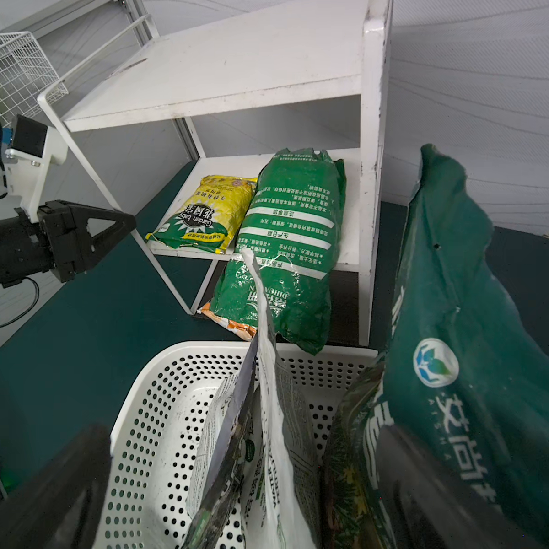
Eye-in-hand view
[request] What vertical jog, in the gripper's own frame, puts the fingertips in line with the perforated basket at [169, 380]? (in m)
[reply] 0.243 m down.
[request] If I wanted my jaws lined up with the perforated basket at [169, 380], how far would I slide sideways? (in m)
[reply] 0.097 m to the left.
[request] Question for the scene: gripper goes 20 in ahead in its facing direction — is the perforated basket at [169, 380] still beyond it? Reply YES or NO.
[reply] NO
